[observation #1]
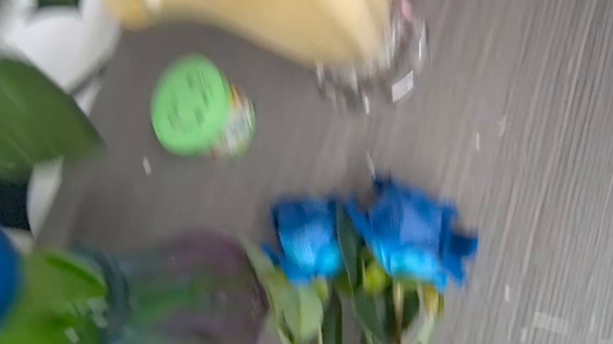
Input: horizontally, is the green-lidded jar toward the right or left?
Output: Left
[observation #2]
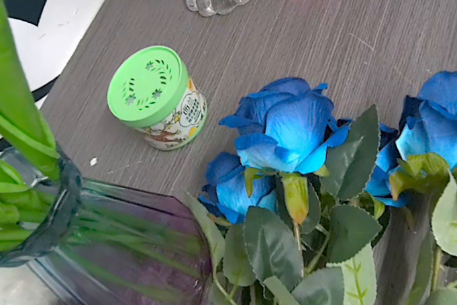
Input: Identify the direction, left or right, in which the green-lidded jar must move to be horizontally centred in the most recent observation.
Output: Right
